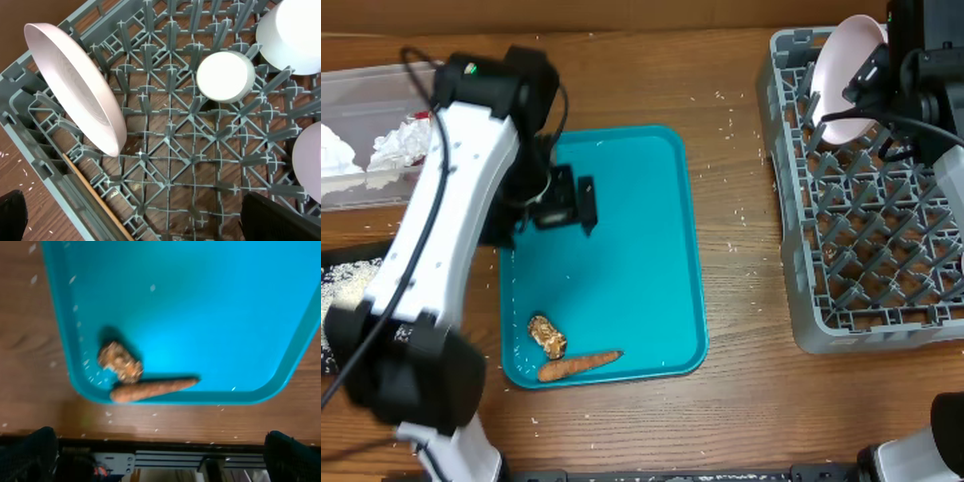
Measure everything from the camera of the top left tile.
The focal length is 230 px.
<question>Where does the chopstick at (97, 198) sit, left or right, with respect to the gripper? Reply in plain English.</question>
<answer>In the photo, the chopstick at (97, 198) is found to the left of the gripper.</answer>
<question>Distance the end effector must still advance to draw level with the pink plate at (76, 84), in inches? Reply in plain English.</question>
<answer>Only counting the approach direction, the pink plate at (76, 84) is forward of the fingertip plane by 9.1 in.</answer>
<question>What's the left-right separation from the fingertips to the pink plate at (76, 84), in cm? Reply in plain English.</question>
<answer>In the left-right direction, the pink plate at (76, 84) is displaced from the claw by 8.0 cm to the left.</answer>
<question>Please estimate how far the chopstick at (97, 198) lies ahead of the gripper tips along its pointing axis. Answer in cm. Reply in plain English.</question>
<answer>Only counting the approach direction, the chopstick at (97, 198) is forward of the fingertip plane by 19.0 cm.</answer>
